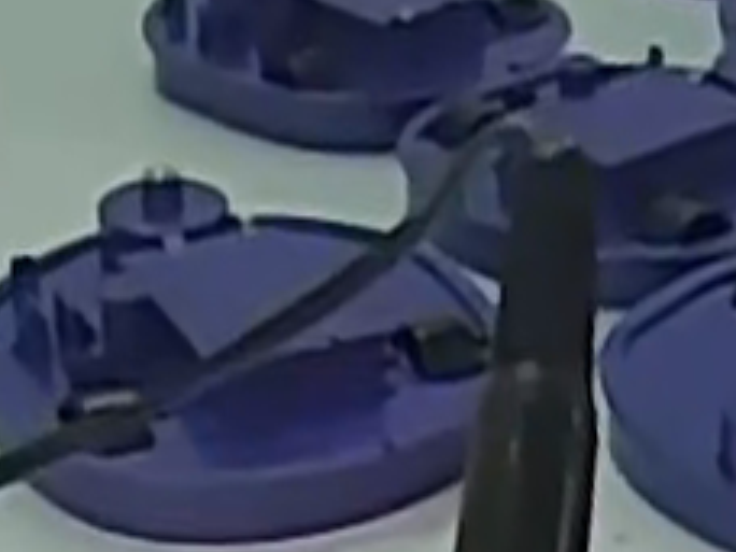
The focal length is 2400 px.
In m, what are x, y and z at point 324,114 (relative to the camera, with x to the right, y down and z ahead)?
(-0.011, -0.040, 0.593)

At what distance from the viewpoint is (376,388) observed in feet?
1.513

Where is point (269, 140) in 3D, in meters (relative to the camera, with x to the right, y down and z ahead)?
(-0.024, -0.033, 0.597)

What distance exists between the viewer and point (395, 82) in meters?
0.602

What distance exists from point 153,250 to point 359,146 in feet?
0.366

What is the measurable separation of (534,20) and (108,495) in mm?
245

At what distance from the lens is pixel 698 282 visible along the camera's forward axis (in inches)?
20.06

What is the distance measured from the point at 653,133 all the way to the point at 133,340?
15.0 cm

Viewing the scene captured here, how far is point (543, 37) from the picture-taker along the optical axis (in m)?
0.633

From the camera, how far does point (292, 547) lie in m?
0.439

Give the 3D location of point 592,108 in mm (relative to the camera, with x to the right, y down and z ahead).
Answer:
(53, -39, 567)

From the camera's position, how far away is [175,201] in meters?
0.509

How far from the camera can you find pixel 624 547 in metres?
0.440

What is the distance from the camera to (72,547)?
43.8 centimetres

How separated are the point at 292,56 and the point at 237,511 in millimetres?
187

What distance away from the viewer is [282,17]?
0.614m

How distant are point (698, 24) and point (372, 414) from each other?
0.300 meters
